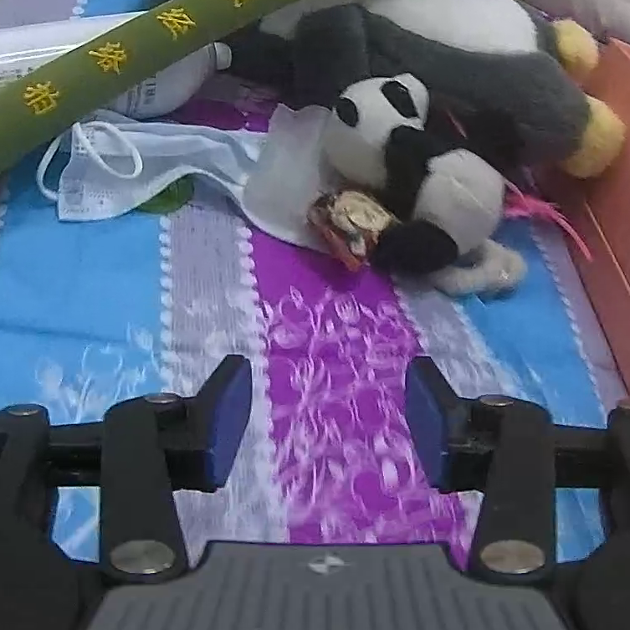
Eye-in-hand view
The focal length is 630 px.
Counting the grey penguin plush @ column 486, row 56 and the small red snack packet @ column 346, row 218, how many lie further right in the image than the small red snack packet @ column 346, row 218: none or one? one
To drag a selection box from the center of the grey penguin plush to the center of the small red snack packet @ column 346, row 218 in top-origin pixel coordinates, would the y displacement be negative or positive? positive
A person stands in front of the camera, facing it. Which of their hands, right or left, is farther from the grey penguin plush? right
